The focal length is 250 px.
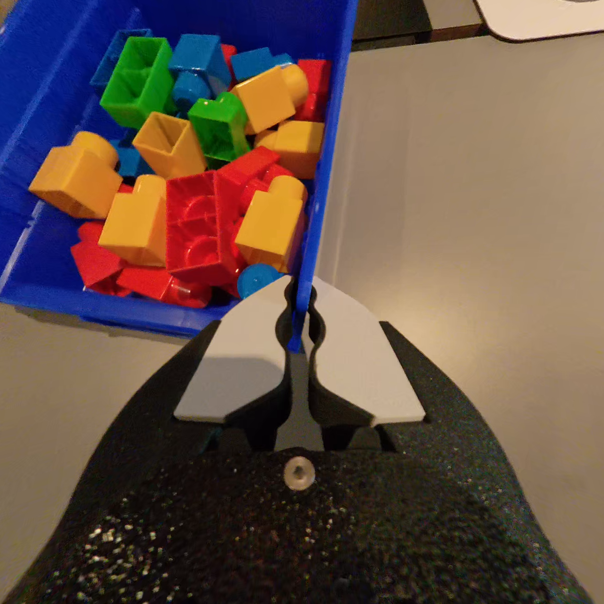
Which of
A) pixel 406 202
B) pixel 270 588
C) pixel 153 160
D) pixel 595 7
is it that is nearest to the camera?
pixel 270 588

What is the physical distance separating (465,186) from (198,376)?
0.265 meters

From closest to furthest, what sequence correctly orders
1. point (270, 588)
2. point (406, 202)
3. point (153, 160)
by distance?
point (270, 588) < point (153, 160) < point (406, 202)

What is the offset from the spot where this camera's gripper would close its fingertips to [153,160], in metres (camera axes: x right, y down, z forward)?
(-0.113, -0.098, 0.049)

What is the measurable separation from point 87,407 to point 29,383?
2.16 inches

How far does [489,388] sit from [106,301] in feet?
0.883

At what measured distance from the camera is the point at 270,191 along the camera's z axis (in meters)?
0.180

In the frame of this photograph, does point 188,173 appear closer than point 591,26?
Yes

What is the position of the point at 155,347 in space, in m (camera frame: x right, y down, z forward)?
(-0.117, 0.037, 0.203)

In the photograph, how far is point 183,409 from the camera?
6.5 centimetres

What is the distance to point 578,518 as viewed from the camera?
15.8 cm

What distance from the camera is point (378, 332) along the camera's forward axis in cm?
9.2

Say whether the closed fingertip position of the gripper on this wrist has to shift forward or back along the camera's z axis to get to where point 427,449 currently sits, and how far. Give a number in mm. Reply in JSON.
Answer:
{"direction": "back", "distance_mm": 86}

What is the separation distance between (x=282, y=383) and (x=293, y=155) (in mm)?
191

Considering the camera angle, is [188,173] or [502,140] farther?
[502,140]

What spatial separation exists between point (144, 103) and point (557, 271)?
34.6cm

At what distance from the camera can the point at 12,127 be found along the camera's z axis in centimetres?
17.6

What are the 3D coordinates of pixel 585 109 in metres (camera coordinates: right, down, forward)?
(0.270, -0.183, 0.242)

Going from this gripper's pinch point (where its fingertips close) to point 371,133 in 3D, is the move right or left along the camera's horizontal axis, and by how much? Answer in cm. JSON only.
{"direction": "right", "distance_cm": 6.9}

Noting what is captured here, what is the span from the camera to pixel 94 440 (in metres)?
0.186

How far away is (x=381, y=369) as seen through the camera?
0.255 feet

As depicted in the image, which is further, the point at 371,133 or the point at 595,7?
the point at 595,7

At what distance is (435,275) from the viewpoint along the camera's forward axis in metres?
0.206

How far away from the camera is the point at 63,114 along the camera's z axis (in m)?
0.200

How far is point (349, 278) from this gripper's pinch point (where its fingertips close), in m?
0.078

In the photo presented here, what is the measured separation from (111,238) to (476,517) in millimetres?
217

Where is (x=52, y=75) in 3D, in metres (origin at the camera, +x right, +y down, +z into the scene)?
(-0.189, -0.172, 0.192)
